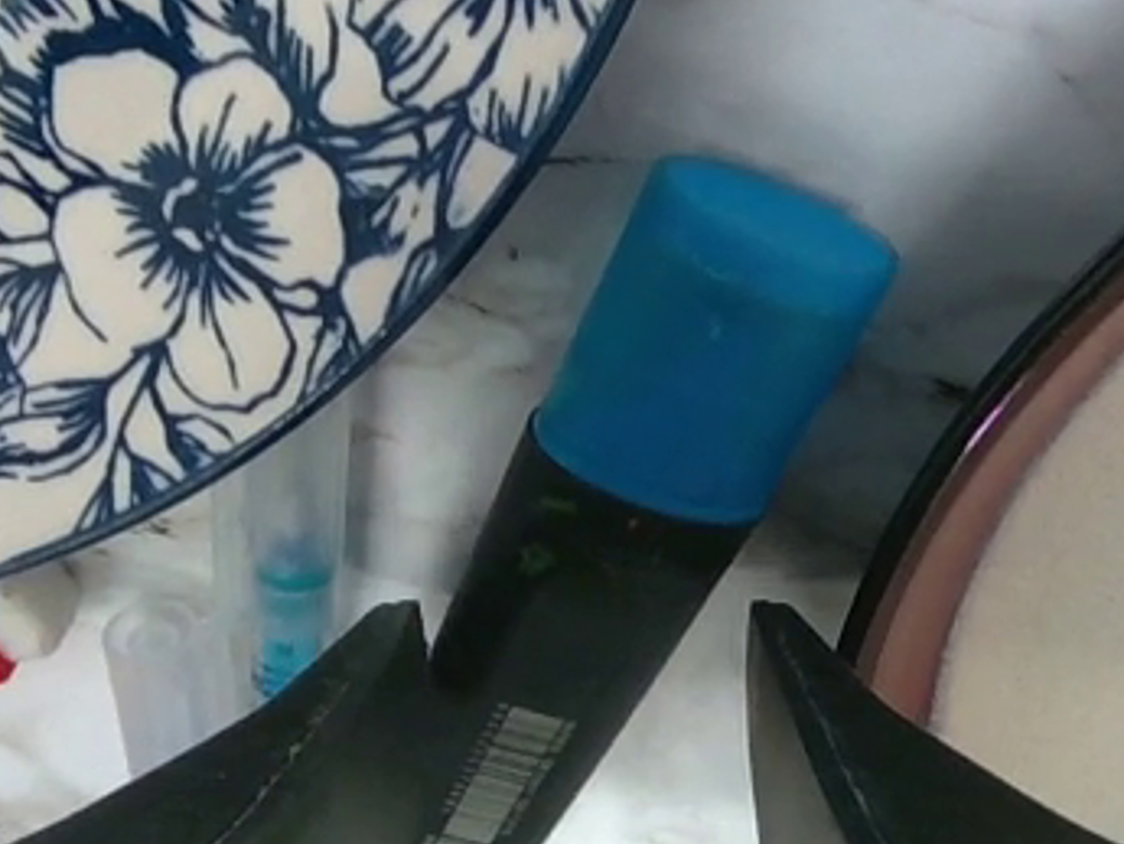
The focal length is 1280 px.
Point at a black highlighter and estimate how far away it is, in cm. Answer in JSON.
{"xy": [741, 291], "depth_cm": 12.0}
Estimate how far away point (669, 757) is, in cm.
17.9
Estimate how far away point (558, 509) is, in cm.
13.3
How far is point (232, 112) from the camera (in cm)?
10.9
